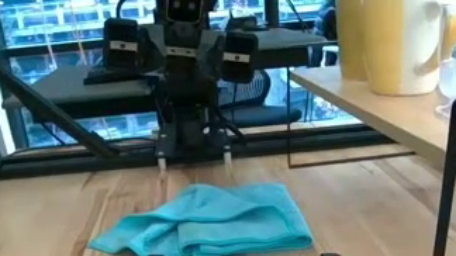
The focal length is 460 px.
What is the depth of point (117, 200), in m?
0.64
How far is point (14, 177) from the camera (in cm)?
76.4
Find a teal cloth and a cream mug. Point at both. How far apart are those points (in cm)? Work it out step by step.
Teal cloth: at (216, 222), depth ~ 50.9 cm
Cream mug: at (410, 6), depth ~ 39.6 cm
Offset across the image ~ 25.7 cm
Depth offset = 50.9 - 39.6 = 11.3 cm
Distance = sqrt(offset across the image**2 + depth offset**2) = sqrt(25.7**2 + 11.3**2) = 28.1 cm
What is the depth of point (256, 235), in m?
0.48
